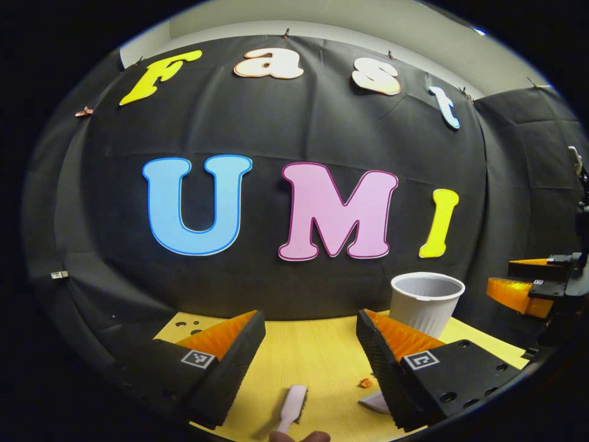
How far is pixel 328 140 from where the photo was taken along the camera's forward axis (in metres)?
0.51

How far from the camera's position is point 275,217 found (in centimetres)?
54.2

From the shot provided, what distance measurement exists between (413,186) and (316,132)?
1.250 ft

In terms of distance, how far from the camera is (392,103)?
502 mm

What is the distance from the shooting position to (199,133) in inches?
17.93

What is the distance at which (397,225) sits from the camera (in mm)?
593

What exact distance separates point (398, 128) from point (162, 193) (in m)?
0.77

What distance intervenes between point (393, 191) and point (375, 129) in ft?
0.77

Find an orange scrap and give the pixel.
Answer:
(365, 383)

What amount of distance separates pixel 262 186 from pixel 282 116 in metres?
0.23

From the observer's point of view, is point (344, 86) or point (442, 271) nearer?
point (344, 86)

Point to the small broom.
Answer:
(292, 408)

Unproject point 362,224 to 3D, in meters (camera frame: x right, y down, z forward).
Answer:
(0.208, 0.013, 0.572)

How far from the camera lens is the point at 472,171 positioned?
0.59 m

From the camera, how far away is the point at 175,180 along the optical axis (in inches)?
18.38

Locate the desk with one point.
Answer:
(308, 363)

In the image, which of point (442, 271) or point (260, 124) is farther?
point (442, 271)

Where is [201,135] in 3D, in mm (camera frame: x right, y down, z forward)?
(-264, -272, 458)

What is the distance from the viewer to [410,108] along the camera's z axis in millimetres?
512
